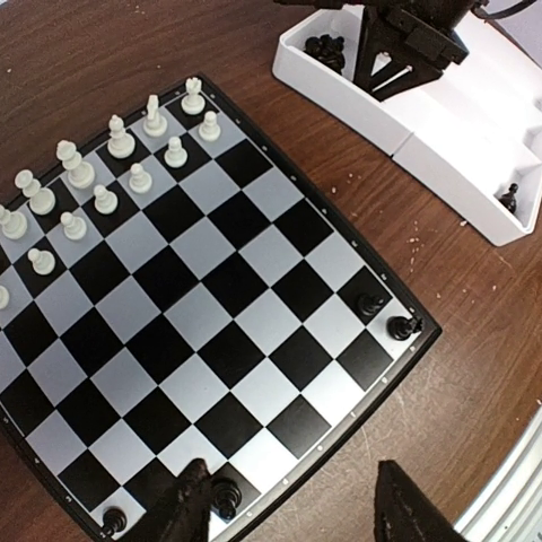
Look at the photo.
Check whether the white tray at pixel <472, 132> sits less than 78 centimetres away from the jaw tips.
Yes
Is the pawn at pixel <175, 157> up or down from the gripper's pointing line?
Up
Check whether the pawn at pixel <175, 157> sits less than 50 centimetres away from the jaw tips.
Yes
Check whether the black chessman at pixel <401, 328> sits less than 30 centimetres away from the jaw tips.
Yes
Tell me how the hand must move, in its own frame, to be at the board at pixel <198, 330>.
Left 5.9 centimetres, down 3.5 centimetres, forward 13.4 centimetres
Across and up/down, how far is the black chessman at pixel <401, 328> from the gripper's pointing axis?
Right 7.3 centimetres, down 4.4 centimetres
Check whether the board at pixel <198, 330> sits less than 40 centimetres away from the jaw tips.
Yes
